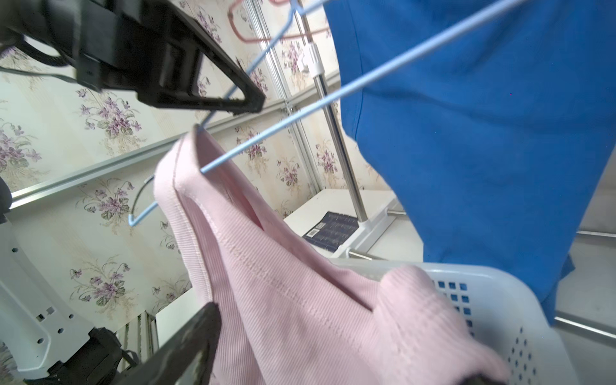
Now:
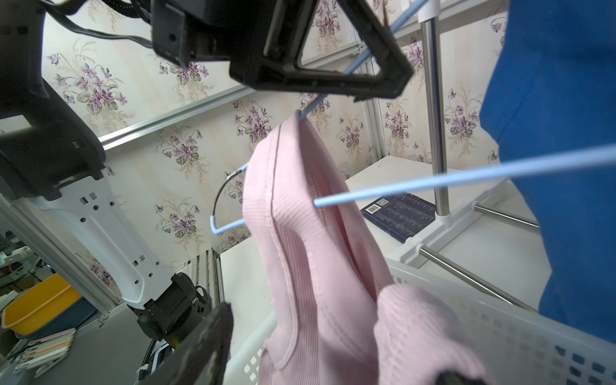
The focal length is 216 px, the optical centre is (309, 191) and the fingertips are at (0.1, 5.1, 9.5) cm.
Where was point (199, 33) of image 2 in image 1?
[111, 72]
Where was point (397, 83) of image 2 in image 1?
[255, 103]
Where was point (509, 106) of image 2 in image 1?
[354, 119]
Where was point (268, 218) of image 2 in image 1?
[172, 191]
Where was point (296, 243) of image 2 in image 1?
[197, 210]
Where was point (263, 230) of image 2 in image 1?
[170, 203]
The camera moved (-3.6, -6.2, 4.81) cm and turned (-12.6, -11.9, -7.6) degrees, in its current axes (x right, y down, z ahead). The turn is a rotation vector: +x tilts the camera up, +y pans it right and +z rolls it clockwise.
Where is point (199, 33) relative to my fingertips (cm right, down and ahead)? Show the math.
In image 1: (111, 72)
Lens distortion: small, but non-square pixels can throw off triangulation
Depth by eye ≈ 8.6 cm
Right of the camera ≈ -4.4 cm
Down from the camera ≈ -5.9 cm
Offset = (right, down, depth) − fingertips = (-4.4, -5.9, 8.6) − (0.1, 5.1, 9.5) = (-4.5, -11.0, -0.9) cm
Between the fingers? no
